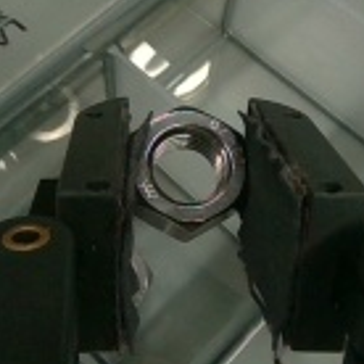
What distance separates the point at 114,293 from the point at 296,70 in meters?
0.110

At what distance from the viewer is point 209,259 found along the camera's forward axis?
154 mm

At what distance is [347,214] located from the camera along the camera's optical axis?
0.074 metres

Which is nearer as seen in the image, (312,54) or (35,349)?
(35,349)

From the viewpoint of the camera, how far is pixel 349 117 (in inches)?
6.59

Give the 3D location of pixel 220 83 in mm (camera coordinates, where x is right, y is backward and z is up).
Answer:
(11, -175, 30)

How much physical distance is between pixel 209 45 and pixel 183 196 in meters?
0.051

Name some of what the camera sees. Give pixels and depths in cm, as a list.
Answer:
- small silver hexagonal metal nut (183, 172): 15.6 cm

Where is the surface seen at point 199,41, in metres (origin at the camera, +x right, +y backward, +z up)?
(0.005, -0.178, 0.045)

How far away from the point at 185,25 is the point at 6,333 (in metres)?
0.140

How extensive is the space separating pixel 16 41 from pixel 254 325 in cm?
10.0

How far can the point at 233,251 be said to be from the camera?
0.510 feet

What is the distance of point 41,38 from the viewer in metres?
0.160

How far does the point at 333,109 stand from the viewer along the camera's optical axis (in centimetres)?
17.0

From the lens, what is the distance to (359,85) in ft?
0.509

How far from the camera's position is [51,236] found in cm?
7.1

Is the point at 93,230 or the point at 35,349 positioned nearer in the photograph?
the point at 35,349
